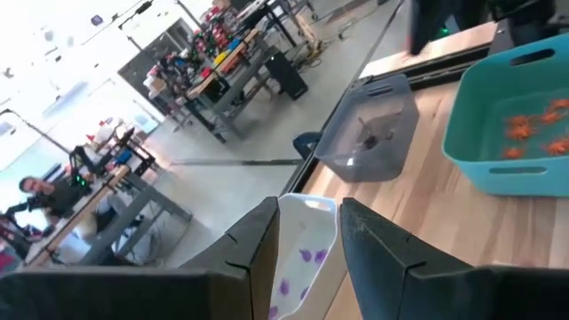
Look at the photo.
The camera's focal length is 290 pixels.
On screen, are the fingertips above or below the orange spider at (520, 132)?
below
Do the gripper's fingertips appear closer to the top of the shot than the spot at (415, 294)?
yes
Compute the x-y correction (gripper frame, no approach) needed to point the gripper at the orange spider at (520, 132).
right: 30.1cm / down: 3.7cm
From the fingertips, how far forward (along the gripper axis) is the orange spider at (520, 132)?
27.5cm
